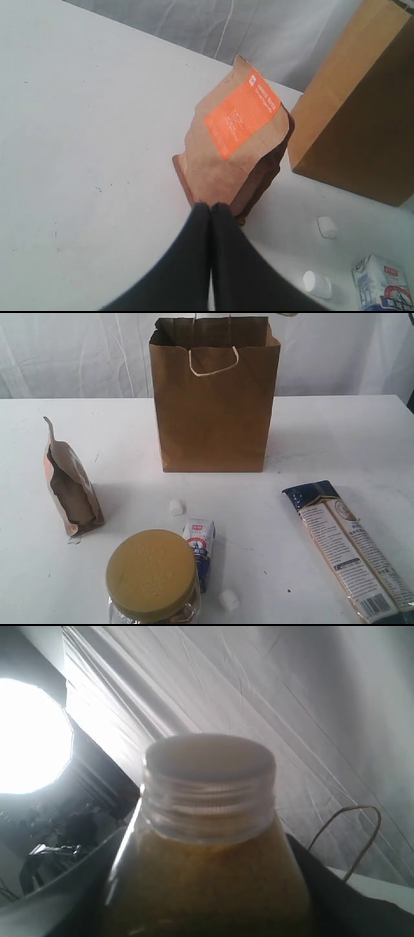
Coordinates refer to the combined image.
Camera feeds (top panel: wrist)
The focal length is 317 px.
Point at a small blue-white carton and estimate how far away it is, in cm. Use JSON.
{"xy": [381, 285], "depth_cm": 37.1}
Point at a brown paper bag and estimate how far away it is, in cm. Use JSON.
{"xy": [361, 109], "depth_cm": 42.1}
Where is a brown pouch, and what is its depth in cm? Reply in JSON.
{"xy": [236, 149], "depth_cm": 33.1}
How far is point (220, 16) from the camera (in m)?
0.786
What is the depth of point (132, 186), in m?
0.391
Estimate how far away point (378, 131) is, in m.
0.445
